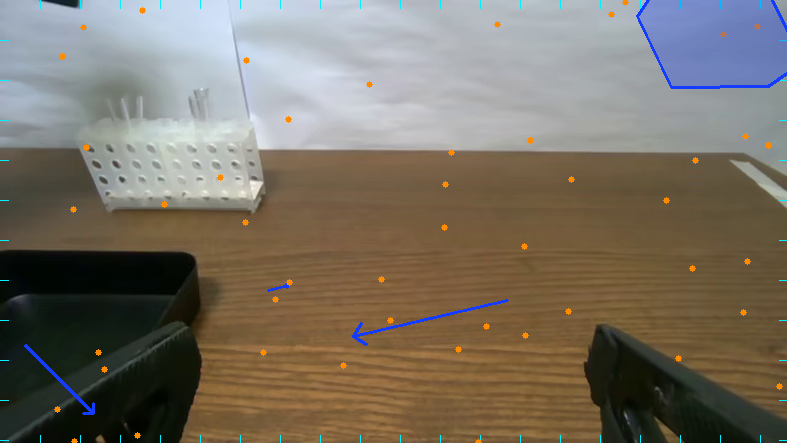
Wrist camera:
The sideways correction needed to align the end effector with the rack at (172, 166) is two hundred fifty-one millimetres to the left.
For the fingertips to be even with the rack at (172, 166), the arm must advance three hundred forty-eight millimetres.
